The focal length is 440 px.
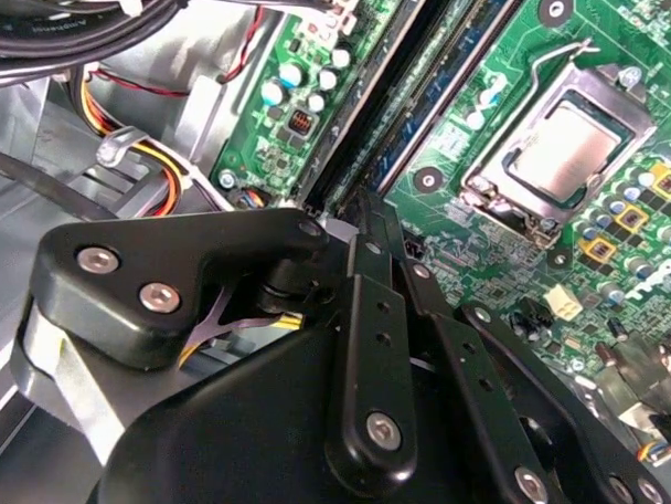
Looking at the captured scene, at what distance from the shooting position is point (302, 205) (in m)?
0.175

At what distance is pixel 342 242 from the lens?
5.26 inches

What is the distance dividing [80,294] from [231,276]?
0.120ft

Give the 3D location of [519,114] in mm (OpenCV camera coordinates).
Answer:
(70, -53, 166)

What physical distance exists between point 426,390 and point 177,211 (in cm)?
15.7

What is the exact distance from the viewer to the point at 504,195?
182 millimetres

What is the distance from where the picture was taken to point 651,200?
0.604 ft

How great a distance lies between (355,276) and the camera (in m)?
0.103

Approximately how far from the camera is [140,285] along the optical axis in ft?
0.245

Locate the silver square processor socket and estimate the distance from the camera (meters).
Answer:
(564,150), 0.170 meters

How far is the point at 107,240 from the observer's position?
80mm

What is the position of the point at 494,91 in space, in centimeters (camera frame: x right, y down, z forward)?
(6.0, -6.1, 16.4)

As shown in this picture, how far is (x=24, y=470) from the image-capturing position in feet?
0.530

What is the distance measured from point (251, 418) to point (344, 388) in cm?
1.5

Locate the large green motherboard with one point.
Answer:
(503, 273)

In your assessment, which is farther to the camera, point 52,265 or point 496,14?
point 496,14

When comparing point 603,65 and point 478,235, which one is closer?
point 603,65

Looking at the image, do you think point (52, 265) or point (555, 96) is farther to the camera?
point (555, 96)

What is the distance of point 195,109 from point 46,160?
0.058m
